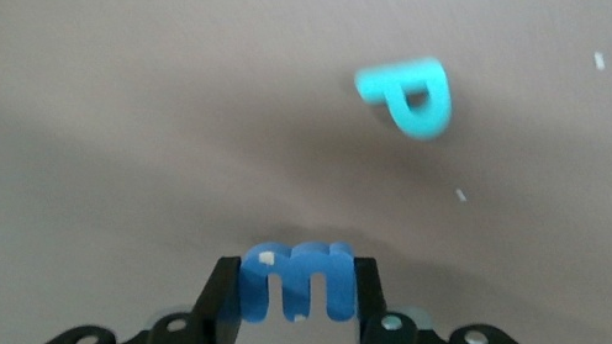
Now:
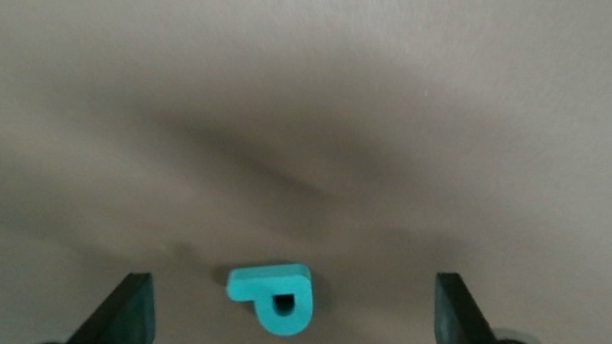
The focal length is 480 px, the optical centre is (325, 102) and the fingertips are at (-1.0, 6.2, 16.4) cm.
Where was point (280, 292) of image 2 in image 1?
[412, 84]
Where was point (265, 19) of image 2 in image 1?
out of view
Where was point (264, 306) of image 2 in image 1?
[397, 103]
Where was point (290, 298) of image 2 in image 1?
[424, 92]
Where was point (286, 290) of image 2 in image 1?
[419, 81]
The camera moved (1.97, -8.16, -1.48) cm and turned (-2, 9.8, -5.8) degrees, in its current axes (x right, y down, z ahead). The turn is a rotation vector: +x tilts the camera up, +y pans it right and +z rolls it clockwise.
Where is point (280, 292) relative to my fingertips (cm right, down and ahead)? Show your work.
Same point in image 1: (412, 84)
Lens distortion: small
Without the rotation = (412, 84) rotated by (2, -9.8, 5.8) degrees = (331, 72)
Shift in y = 72 − 292 = -220 px
Pixels from centre = 72 − 102 = -30 px
Depth = (focal length × move down − pixels from centre × move ahead) ÷ shift = (480 × (-8.16) − (-30) × (-1.48)) ÷ (-220) = (-3916.8 − 44.4) ÷ (-220) = -3961.2 ÷ (-220) = 18.0 cm
Right of the camera = (x − centre x) × depth ÷ focal length = (280 − 325) × 18.0 ÷ 480 = -1.7 cm
Down from the camera = (y − centre y) × depth ÷ focal length = (292 − 102) × 18.0 ÷ 480 = 7.1 cm
Offset = (right, down, depth) − fingertips = (-1.7, 7.1, 18.0) − (-1.0, 6.2, 16.4) = (-0.7, 0.9, 1.6) cm
Would the fingertips close on that exact spot? maybe
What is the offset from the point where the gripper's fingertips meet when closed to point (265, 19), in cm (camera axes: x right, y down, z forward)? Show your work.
Same point in image 1: out of view, so can't triangulate
Depth ≈ 17.0 cm
Right of the camera = (x − centre x) × depth ÷ focal length = (265 − 325) × 17.0 ÷ 480 = -2.1 cm
Down from the camera = (y − centre y) × depth ÷ focal length = (19 − 102) × 17.0 ÷ 480 = -2.9 cm
Offset = (right, down, depth) − fingertips = (-2.1, -2.9, 17.0) − (-1.0, 6.2, 16.4) = (-1.1, -9.1, 0.6) cm
Would the fingertips close on that exact spot? no
